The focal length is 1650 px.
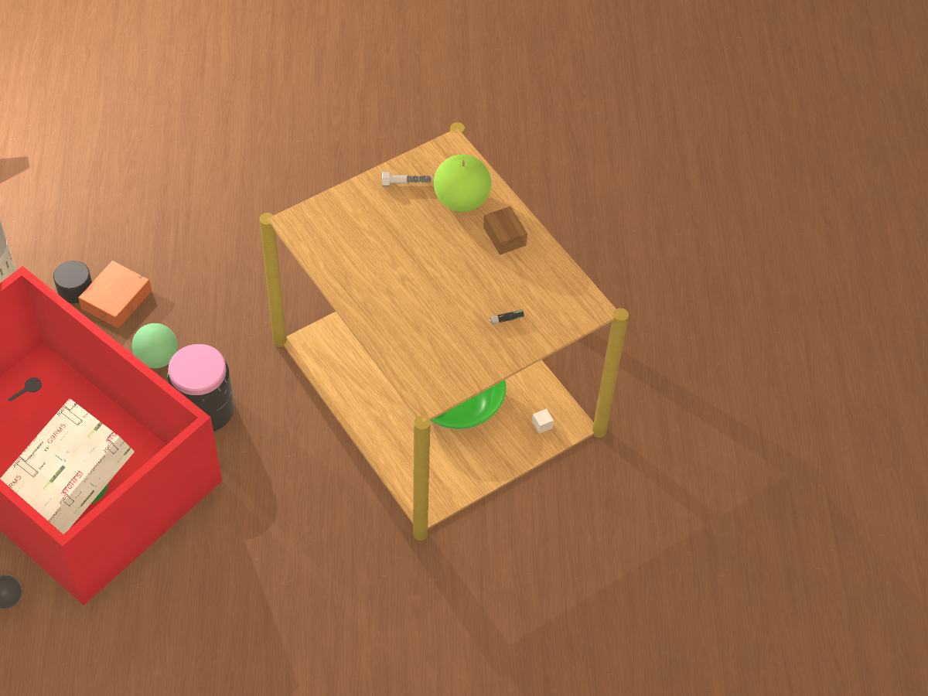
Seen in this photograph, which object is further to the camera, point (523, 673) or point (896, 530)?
point (896, 530)

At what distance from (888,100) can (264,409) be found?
1.200 m

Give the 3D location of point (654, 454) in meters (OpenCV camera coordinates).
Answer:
(0.276, 0.154, 2.394)

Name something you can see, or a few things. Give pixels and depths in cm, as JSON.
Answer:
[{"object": "cube", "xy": [542, 421], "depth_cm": 238.7}, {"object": "ball", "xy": [155, 345], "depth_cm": 240.3}]

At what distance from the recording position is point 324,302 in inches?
99.65

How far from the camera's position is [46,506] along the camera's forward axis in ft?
7.318

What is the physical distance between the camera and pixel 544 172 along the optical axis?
8.838 feet

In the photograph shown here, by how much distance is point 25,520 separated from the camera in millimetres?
2138

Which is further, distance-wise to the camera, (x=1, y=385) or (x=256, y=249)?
(x=256, y=249)

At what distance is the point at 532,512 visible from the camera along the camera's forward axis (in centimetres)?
233.3

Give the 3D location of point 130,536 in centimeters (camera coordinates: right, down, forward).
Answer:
(-44.9, 25.3, 222.1)

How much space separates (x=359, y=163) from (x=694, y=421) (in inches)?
27.77

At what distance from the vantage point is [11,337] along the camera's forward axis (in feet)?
7.867

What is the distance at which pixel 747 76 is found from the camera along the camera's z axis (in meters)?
2.831

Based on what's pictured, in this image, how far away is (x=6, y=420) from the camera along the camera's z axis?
7.842 feet

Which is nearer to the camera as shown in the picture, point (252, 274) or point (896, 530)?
point (896, 530)

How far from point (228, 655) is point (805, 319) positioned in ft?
3.324

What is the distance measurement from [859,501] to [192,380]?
3.158ft
